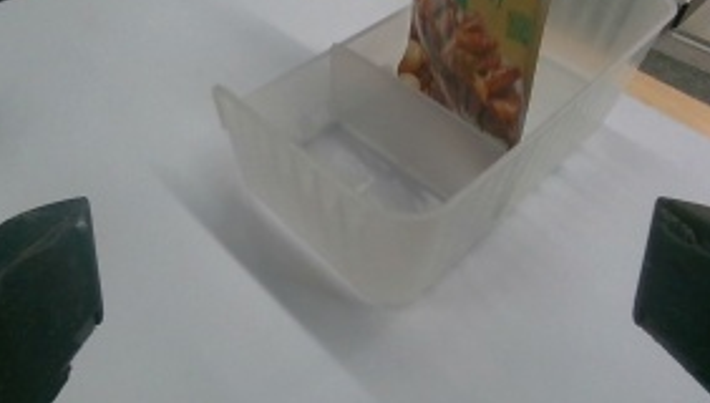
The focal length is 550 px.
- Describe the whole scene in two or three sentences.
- A translucent plastic container with a divider sits on a white surface, casting a soft shadow. A colourful packet with a picture of brownish food on it stands upright inside the container behind the divider. Two dark gripper fingers reach in from the left and right edges of the view.
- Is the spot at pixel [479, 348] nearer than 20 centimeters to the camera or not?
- no
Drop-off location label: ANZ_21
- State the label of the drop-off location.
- ANZ_21
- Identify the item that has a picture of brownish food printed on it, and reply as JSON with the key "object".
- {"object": "food packet"}
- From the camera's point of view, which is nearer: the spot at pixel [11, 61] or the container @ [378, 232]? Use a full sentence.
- Of the two, the spot at pixel [11, 61] and the container @ [378, 232], the one nearest the camera is the container @ [378, 232].
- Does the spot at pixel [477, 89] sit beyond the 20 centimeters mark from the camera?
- yes
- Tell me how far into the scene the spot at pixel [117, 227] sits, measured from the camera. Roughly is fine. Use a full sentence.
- From the viewpoint of this photo, the spot at pixel [117, 227] is 31 centimeters away.
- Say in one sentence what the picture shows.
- The picture shows a clear plastic bin holding a printed food packet on a white surface, seen between two dark gripper fingers.
